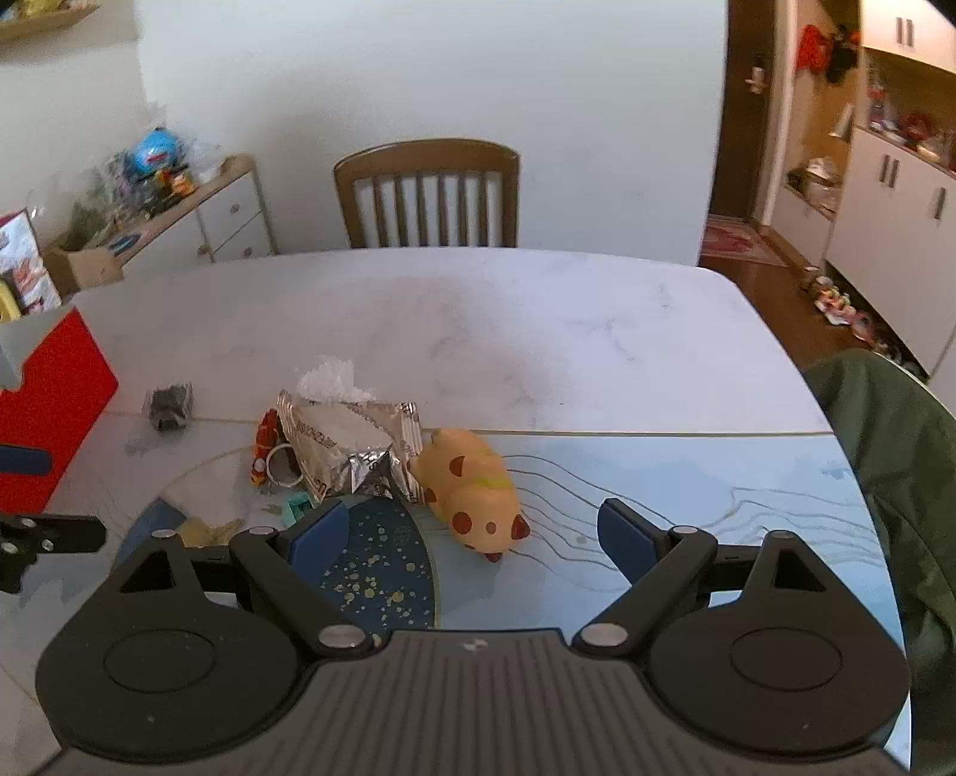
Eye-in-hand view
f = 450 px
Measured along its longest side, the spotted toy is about 70 mm.
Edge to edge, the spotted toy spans 45 mm.
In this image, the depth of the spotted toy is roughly 220 mm.
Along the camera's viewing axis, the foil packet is 244 mm out.
